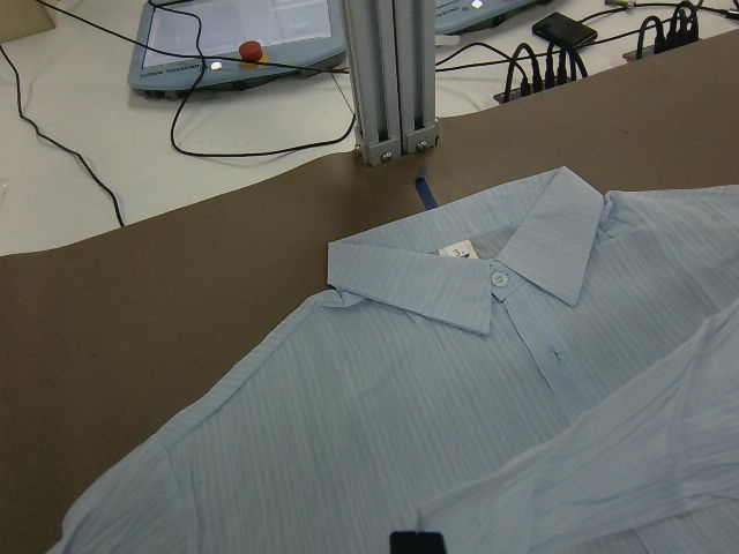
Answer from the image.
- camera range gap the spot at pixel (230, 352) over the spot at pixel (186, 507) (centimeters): 5.7
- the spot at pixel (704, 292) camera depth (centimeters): 36.4
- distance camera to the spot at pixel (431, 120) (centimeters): 44.4
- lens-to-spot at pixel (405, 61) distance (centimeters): 39.0
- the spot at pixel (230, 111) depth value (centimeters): 69.6
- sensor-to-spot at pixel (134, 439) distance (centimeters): 34.8
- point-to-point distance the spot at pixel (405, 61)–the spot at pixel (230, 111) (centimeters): 37.4
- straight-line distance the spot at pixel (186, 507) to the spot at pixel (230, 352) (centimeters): 10.3
